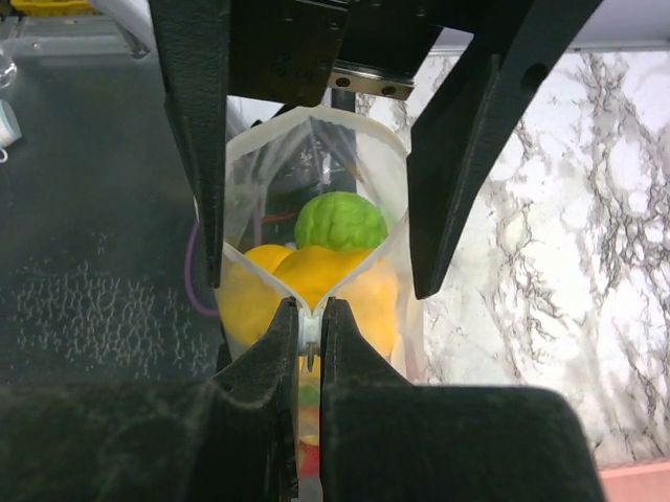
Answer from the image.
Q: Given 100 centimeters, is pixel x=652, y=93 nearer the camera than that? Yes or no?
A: Yes.
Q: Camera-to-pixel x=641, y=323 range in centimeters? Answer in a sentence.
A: Along the camera's viewing axis, pixel x=641, y=323 is 45.1 centimeters out.
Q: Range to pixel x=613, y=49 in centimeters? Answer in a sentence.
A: Pixel x=613, y=49 has a depth from the camera of 60.2 centimeters.
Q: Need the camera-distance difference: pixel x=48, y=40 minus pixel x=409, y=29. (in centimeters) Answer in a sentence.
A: The additional distance from the camera to pixel x=48, y=40, beyond pixel x=409, y=29, is 50.6 centimeters.
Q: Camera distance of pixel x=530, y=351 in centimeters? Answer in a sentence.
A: Pixel x=530, y=351 sits 44.6 centimeters from the camera.
